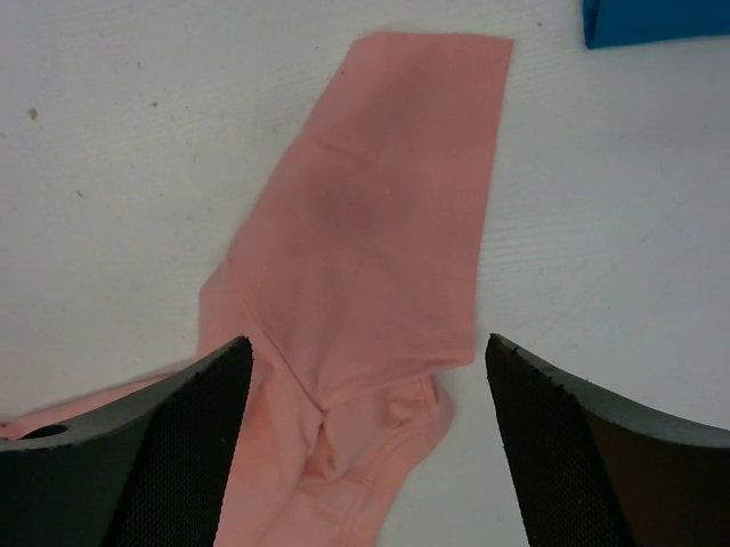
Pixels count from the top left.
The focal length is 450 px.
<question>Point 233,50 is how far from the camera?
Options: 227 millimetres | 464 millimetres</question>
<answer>227 millimetres</answer>
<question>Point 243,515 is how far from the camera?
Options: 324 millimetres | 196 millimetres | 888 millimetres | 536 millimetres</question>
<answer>324 millimetres</answer>
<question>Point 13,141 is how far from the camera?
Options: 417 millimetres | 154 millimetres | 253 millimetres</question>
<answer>253 millimetres</answer>
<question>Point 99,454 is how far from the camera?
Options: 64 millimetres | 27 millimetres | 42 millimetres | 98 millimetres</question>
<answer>64 millimetres</answer>
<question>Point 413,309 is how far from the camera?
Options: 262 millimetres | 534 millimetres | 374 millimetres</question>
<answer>262 millimetres</answer>
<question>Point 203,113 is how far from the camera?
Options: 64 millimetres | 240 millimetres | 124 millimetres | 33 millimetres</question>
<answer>240 millimetres</answer>
